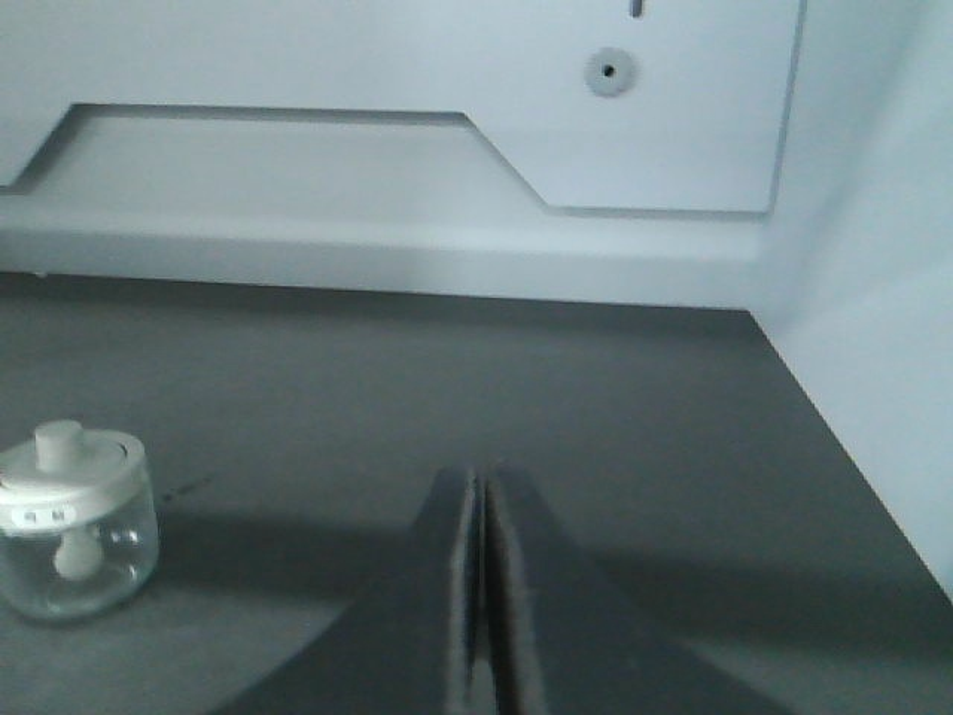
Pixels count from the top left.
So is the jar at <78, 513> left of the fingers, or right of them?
Left.
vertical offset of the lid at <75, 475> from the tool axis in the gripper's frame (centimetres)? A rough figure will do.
14 cm down.
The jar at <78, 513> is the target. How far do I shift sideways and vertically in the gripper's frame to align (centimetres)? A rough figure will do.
20 cm left, 15 cm down.
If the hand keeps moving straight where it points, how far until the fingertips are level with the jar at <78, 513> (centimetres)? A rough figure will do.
22 cm.
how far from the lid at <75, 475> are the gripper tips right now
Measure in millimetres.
341 mm.
